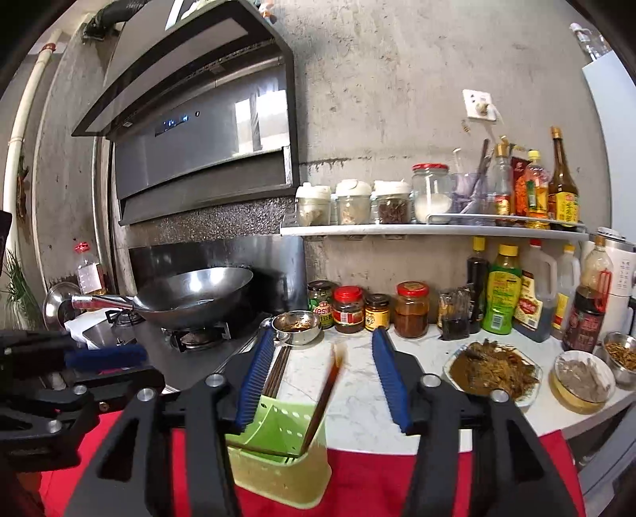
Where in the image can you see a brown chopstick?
(324, 398)

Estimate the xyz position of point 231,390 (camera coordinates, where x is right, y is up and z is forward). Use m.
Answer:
(-0.031, -0.041, 0.074)

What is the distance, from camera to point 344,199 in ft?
1.73

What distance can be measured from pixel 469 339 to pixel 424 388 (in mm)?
595

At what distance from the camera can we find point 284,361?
533 mm

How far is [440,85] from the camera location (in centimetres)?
45.5

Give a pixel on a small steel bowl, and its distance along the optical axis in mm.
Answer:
[296,326], 617 mm

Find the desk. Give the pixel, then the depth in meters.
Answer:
(358, 394), 0.417 meters

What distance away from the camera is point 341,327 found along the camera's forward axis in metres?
0.64

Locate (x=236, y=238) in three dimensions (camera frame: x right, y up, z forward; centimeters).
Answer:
(-26.9, 10.5, 74.2)

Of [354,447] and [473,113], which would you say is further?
[473,113]

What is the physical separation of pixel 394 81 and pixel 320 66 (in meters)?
0.21

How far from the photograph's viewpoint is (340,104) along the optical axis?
55.0cm

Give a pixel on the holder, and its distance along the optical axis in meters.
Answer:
[278, 465], 0.165 meters

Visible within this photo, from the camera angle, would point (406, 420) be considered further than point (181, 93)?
No

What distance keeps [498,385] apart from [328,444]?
0.32 metres

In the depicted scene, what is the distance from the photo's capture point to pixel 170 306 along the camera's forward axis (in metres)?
0.66

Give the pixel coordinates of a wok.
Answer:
[195, 298]

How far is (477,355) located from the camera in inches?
16.03

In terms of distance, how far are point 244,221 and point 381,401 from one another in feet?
2.02

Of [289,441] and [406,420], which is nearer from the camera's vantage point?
[406,420]

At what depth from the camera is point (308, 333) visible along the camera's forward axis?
1.943 ft
